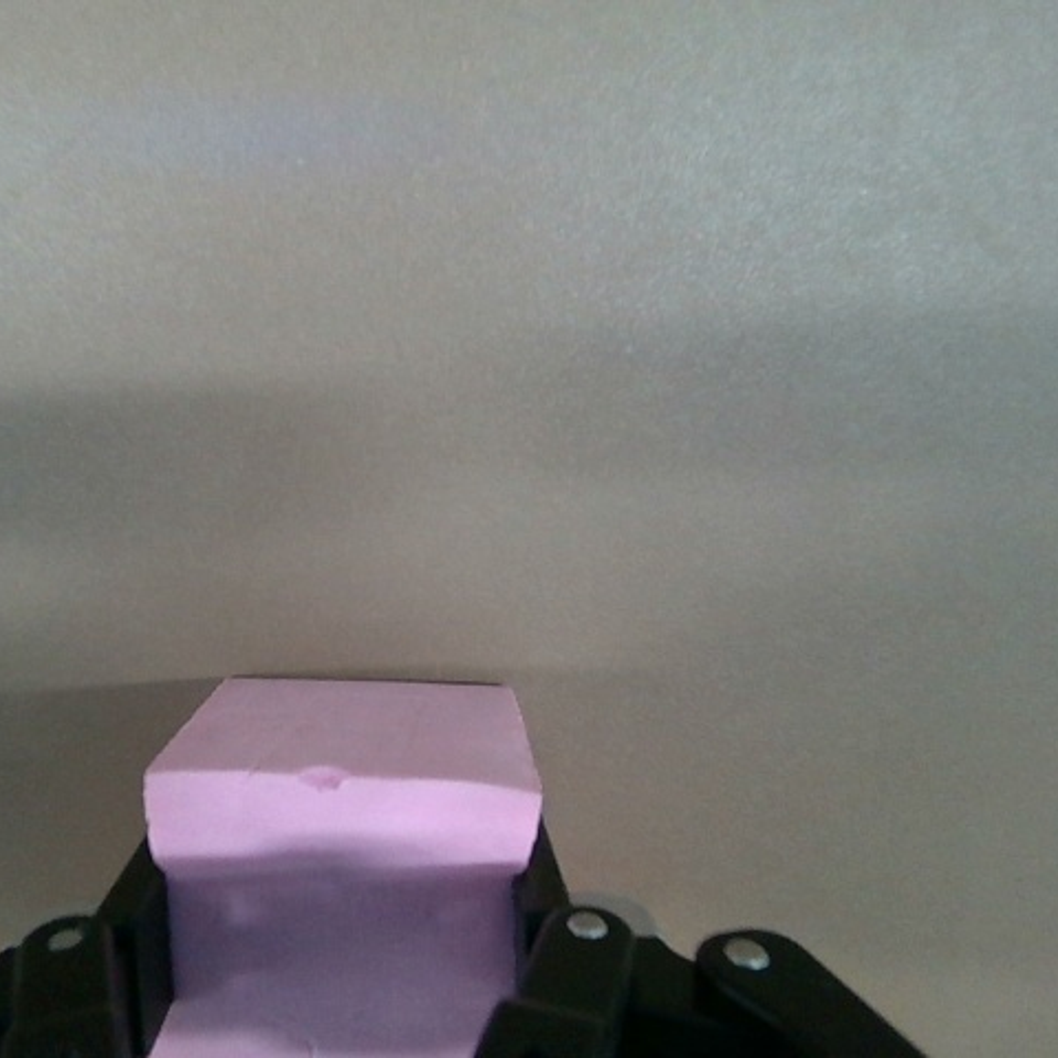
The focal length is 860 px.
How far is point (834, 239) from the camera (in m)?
0.165
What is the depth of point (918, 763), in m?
0.191
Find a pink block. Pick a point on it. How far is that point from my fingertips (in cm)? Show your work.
Where the fingertips would meet: pixel (350, 843), depth ≈ 16.4 cm
Pink block: pixel (340, 827), depth ≈ 12.3 cm
Ahead = object depth - fingertip depth = 12.3 - 16.4 = -4.1 cm
Right of the fingertips ≈ 0.1 cm
Down from the fingertips ≈ -1.7 cm
Distance = √(ahead² + right² + down²) = √((-4.1)² + 0.1² + (-1.7)²) = 4.4 cm
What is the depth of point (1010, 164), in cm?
16.2
